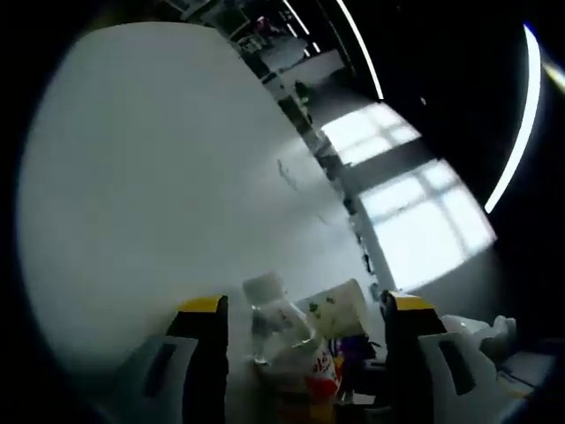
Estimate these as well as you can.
[request] Estimate the distance from the camera to the spot at pixel x=256, y=283. Roughly is fine. Reply in plain English.
[reply] That's 6 in.
[request] How far are the spot at pixel x=401, y=129 and the spot at pixel x=421, y=149 from each other? Roughly is fine. Reply in plain English.
[reply] Just about 28 in.
[request] Compare the depth of the spot at pixel x=283, y=215 and the spot at pixel x=428, y=191; which is closer to the camera? Reply in plain English.
[reply] Closer: the spot at pixel x=283, y=215
[request] How far is the spot at pixel x=269, y=192 from me, looking through this camera? Roughly is fine. Reply in plain English.
[reply] It's 12 in away.
[request] I'd like the distance from the camera to the spot at pixel x=401, y=129. Roughly is fine. Reply in plain English.
[reply] It's roughly 126 in from the lens.
[request] Give me the range from the camera to the spot at pixel x=421, y=149. Roughly is fine. Reply in plain English.
[reply] Around 111 in.
